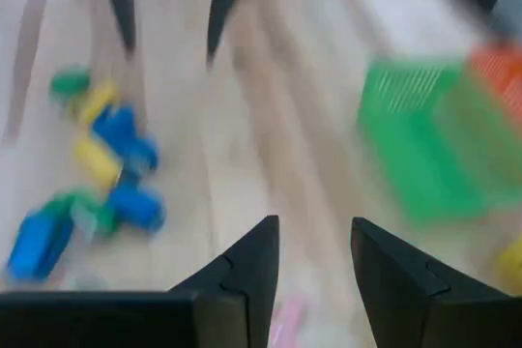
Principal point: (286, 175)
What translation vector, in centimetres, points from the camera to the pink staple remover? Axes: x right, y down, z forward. (-0.3, 10.3, 20.4)
